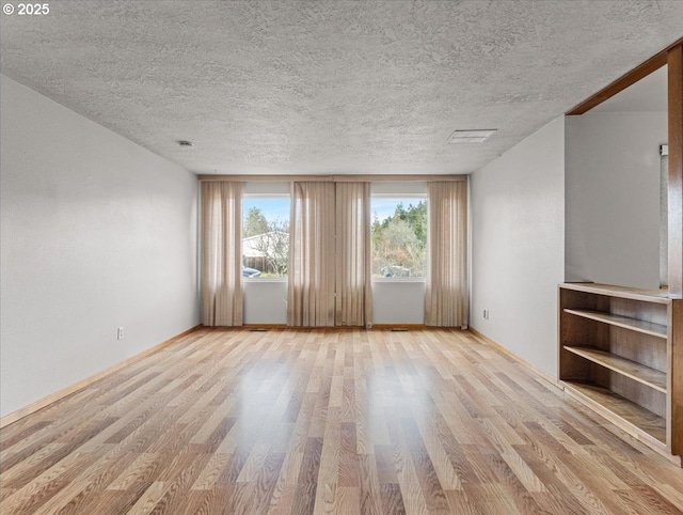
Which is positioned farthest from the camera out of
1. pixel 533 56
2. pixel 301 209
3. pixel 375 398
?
pixel 301 209

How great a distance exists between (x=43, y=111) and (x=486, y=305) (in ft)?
18.2

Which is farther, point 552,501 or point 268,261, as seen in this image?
point 268,261

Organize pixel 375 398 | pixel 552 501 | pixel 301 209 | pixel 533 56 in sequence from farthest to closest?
pixel 301 209 > pixel 375 398 > pixel 533 56 > pixel 552 501

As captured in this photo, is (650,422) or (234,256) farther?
(234,256)

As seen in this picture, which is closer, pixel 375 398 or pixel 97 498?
pixel 97 498

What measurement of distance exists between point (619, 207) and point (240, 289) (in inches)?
207

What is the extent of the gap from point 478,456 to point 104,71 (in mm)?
3533

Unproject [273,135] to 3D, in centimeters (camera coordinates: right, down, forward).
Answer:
(-72, -130, 439)

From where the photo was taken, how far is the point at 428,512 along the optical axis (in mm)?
1910

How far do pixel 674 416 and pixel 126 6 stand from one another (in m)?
3.78

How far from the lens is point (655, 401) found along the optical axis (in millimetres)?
2936

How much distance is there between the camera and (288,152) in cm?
513

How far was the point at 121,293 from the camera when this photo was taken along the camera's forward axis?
14.6ft

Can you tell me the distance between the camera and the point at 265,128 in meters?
4.16

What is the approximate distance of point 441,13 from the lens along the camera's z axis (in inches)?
85.4

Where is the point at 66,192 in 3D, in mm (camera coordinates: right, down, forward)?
(-2410, -566, 3605)

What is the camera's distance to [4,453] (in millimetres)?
2490

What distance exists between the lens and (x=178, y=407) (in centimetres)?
323

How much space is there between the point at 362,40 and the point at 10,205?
2759mm

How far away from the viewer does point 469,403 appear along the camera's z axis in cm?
332

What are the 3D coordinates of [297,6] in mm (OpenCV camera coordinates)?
(-228, -1290, 2119)

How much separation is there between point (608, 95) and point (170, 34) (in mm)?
3238
